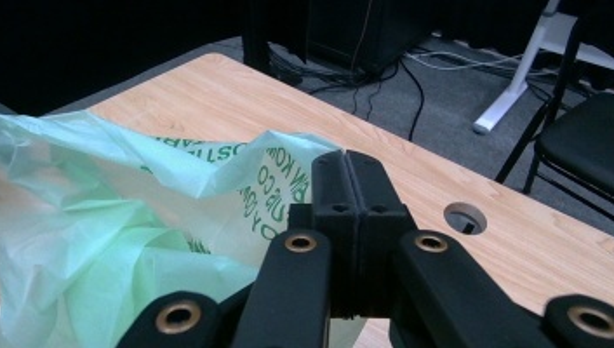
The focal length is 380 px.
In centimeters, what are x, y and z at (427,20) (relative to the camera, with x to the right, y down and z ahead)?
(63.6, -81.7, 198.3)

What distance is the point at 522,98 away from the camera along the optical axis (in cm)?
176.5

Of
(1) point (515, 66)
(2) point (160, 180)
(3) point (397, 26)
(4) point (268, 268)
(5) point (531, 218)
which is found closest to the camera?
(4) point (268, 268)

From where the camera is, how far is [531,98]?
176.5 centimetres

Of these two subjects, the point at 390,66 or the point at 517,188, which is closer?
the point at 517,188

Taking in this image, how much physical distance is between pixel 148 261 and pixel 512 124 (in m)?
1.768

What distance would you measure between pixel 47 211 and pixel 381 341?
0.292 m

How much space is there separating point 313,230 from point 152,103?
23.65 inches

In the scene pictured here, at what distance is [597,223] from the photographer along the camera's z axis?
1220 millimetres

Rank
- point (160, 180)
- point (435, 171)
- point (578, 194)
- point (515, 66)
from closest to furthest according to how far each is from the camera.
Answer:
point (160, 180), point (435, 171), point (578, 194), point (515, 66)

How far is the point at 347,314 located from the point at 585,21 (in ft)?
2.725

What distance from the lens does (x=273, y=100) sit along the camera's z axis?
2.047ft

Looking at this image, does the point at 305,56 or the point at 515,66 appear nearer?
the point at 305,56

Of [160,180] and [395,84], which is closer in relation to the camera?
[160,180]

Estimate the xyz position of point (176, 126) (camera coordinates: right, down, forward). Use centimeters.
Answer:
(-19.6, -7.2, 56.7)

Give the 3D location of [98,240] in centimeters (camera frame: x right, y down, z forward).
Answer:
(-8.1, 2.6, 14.6)

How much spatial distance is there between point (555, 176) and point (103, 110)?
139.8 cm

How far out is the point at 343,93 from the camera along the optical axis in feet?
5.801

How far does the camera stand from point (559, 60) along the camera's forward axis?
1.793 meters

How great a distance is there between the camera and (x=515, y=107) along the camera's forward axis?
1.717 m

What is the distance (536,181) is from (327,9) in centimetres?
106.4

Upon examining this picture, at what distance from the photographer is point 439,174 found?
505 millimetres

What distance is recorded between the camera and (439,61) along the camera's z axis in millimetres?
2009
